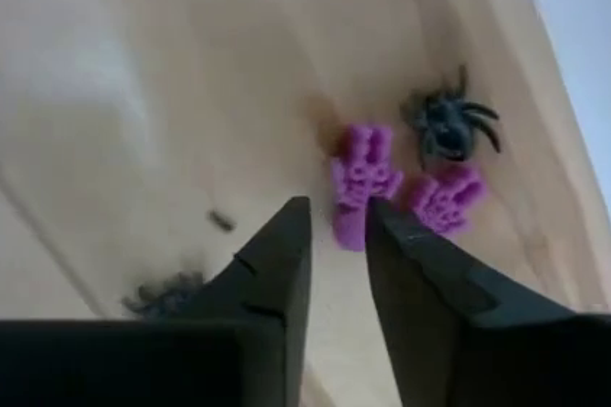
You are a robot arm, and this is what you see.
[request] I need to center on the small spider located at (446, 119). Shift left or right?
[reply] Right.
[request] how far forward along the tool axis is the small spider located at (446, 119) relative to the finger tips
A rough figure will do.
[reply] 3cm.
